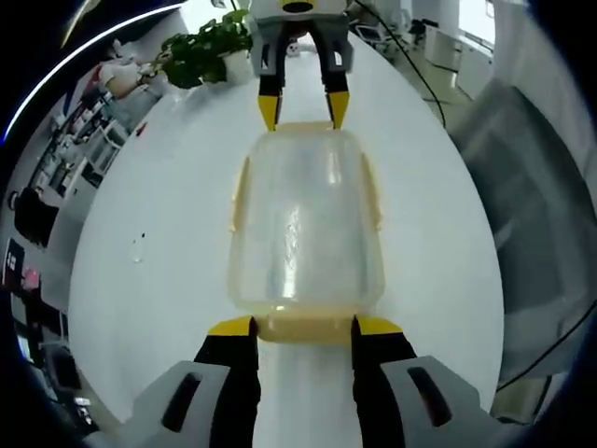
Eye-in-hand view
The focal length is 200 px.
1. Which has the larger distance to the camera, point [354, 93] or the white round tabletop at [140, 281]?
Point [354, 93]
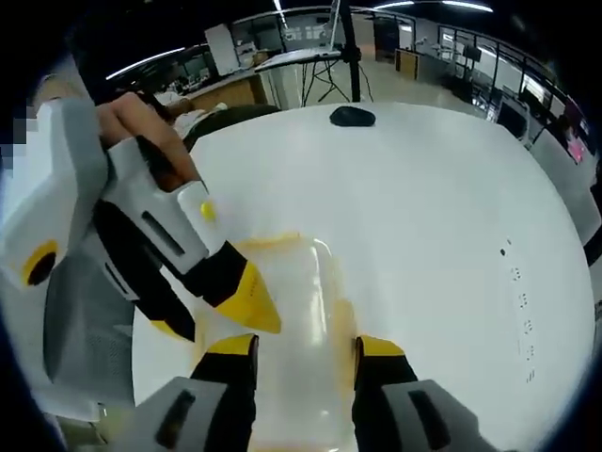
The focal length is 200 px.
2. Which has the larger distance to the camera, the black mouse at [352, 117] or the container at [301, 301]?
The black mouse
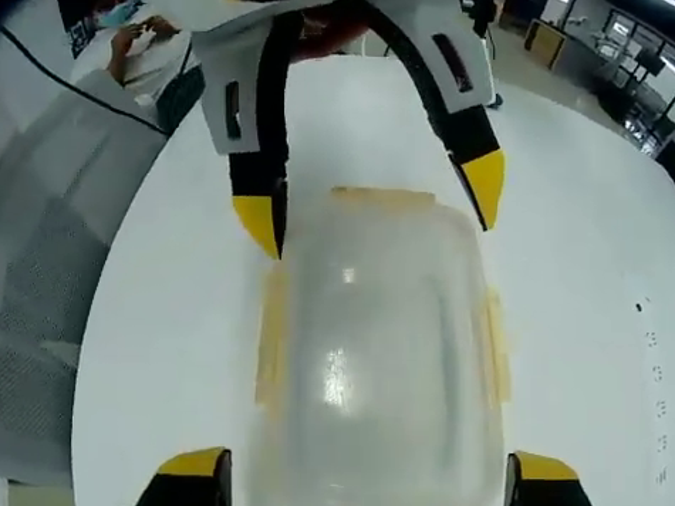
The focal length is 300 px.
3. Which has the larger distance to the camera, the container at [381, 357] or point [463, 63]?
The container at [381, 357]
